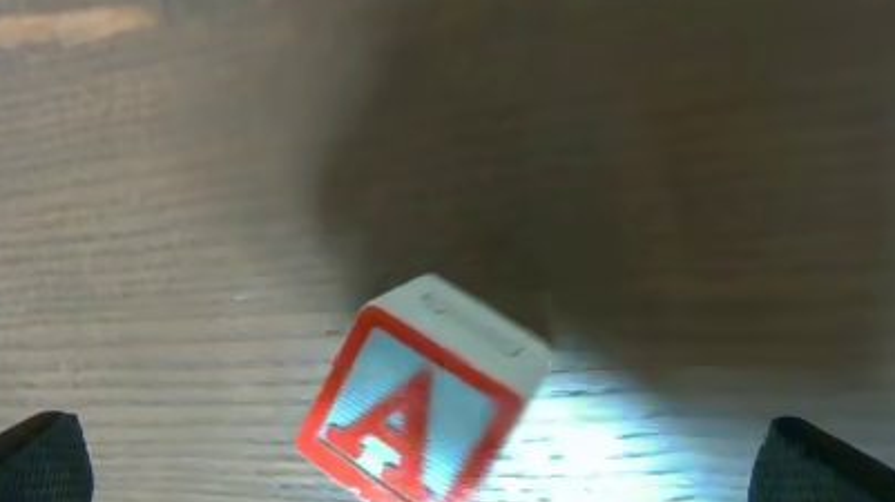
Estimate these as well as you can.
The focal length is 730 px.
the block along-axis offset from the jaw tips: 1.3 cm.
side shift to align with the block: Right 0.2 cm.
